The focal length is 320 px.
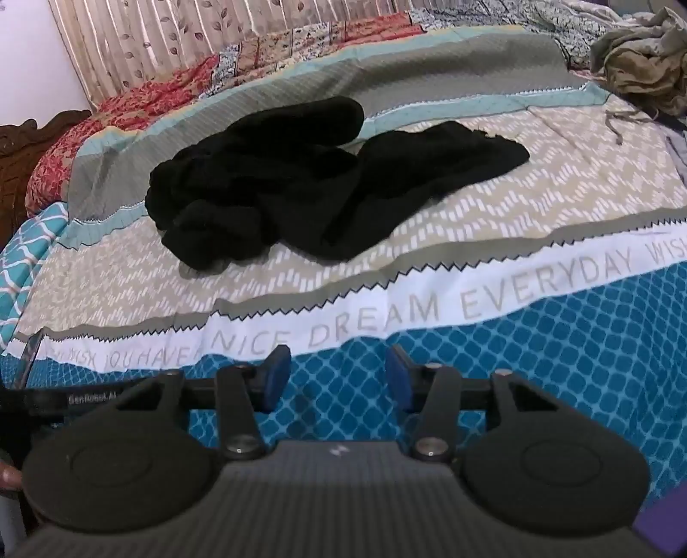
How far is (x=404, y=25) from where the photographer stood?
2.529 ft

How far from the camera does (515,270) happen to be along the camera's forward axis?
180mm

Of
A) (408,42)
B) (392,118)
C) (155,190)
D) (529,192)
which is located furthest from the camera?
(408,42)

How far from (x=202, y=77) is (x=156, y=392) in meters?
1.103

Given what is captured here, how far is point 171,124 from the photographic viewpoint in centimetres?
65.5

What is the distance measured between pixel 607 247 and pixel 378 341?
0.173 m

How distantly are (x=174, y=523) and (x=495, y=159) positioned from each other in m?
0.326

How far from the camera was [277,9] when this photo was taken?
926 mm

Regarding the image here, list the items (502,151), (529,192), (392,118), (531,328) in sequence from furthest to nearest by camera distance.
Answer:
1. (392,118)
2. (502,151)
3. (529,192)
4. (531,328)

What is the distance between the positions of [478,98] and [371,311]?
41.2 centimetres

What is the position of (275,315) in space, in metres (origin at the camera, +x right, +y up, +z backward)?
(-0.045, -0.032, -0.229)

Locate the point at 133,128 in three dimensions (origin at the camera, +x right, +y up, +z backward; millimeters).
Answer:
(-627, 439, -760)

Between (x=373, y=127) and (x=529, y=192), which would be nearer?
(x=529, y=192)

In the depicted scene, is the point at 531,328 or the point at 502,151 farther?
the point at 502,151

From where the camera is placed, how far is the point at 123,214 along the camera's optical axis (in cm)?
56.7

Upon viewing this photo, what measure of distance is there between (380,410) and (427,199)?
0.177m

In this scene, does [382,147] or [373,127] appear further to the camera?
[373,127]

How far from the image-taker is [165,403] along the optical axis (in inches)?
2.66

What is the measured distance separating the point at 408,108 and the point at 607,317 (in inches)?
16.01

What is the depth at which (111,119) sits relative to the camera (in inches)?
30.87

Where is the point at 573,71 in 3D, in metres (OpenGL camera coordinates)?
(0.481, 0.410, -0.420)

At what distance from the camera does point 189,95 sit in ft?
2.746

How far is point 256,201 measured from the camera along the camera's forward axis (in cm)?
30.0
